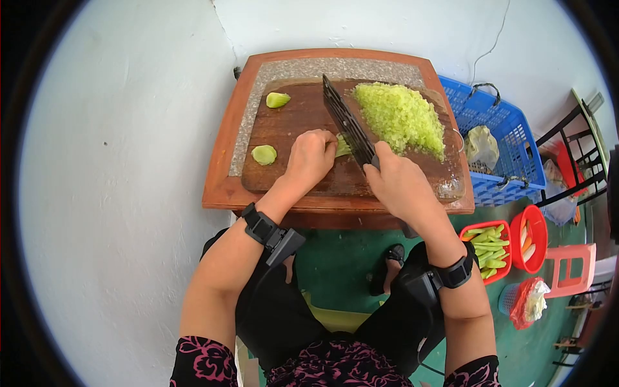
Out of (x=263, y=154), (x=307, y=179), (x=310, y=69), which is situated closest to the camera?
(x=307, y=179)

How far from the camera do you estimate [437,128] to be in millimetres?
354

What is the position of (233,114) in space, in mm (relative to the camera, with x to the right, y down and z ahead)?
(-221, -201, 428)

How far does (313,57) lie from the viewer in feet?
1.561

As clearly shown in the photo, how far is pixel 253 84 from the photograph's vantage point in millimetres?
456

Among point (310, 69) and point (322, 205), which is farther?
point (310, 69)

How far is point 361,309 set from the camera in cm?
67.7

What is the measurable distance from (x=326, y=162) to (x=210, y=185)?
0.264 m

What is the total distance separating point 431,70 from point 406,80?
0.134 metres

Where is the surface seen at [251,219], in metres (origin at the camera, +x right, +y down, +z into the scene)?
(-0.095, 0.032, 0.253)

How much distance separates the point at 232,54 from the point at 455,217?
1.118 metres

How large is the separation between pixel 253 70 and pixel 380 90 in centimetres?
37.3

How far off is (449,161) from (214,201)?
494mm

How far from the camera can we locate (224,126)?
1.380 ft

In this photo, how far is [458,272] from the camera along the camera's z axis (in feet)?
0.598

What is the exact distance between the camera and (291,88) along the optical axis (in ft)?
1.336

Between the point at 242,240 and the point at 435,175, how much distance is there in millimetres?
351

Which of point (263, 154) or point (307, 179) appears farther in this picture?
point (263, 154)

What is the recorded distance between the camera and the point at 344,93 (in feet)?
1.278

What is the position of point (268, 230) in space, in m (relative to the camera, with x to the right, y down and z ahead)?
(-0.072, 0.047, 0.258)

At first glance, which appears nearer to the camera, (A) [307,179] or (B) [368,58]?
(A) [307,179]

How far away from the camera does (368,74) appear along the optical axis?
44.6 cm

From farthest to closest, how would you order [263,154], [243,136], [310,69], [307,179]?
[310,69]
[243,136]
[263,154]
[307,179]
